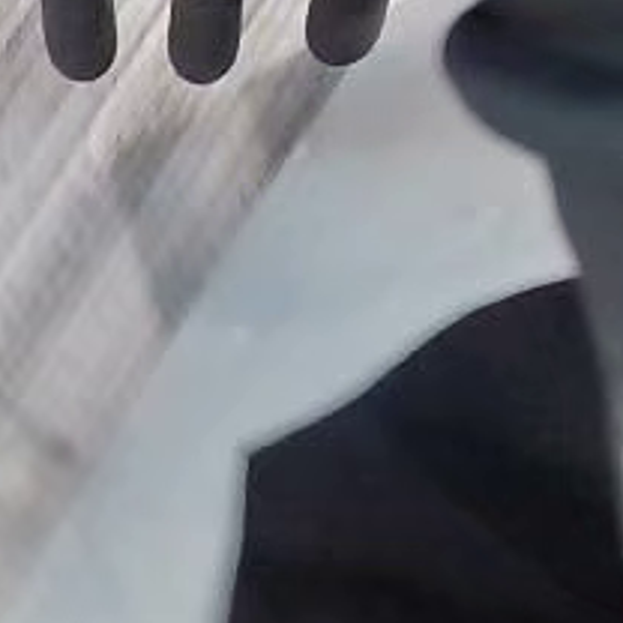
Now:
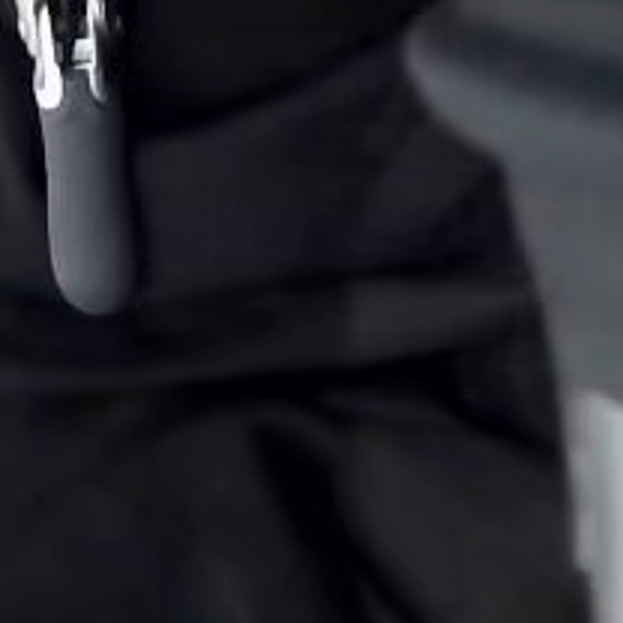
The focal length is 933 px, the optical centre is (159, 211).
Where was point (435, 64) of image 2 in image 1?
on the gripper
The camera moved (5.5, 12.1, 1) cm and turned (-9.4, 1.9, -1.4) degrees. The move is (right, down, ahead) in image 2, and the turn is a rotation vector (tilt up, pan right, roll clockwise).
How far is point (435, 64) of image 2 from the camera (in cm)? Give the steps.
Same point in image 1: it moves with the camera, so can't triangulate
Depth by eye: about 6.5 cm
